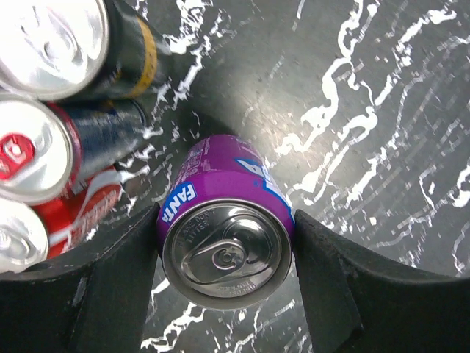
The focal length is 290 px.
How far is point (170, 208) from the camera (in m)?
0.118
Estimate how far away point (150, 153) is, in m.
0.264
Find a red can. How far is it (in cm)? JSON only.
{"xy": [69, 216], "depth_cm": 17.2}
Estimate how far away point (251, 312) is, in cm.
31.4
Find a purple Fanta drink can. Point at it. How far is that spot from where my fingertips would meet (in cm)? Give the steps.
Where the fingertips would meet: pixel (226, 215), depth: about 14.9 cm
Purple Fanta drink can: pixel (225, 222), depth: about 11.3 cm
Ahead = object depth - fingertip depth = 11.3 - 14.9 = -3.6 cm
Right of the fingertips: about 0.0 cm
Down from the fingertips: about -0.2 cm
Distance = sqrt(ahead^2 + right^2 + down^2) = sqrt((-3.6)^2 + 0.0^2 + (-0.2)^2) = 3.6 cm
